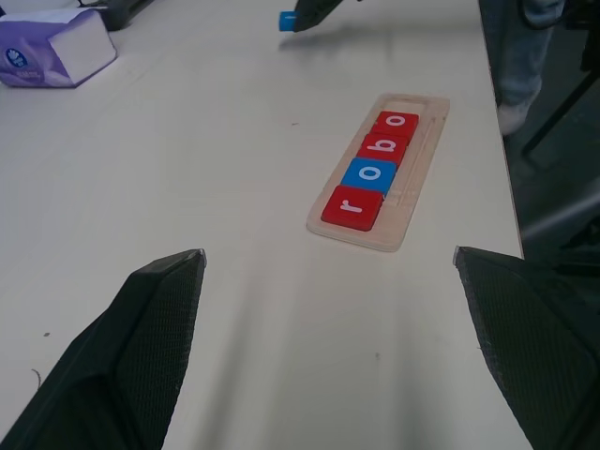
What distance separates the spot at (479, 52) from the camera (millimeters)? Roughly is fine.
336
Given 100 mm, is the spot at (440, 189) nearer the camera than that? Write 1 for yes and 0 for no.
0
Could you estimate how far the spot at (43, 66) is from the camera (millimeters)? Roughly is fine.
391
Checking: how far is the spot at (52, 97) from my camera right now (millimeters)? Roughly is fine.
400
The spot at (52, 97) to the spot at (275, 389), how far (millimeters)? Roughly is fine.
414
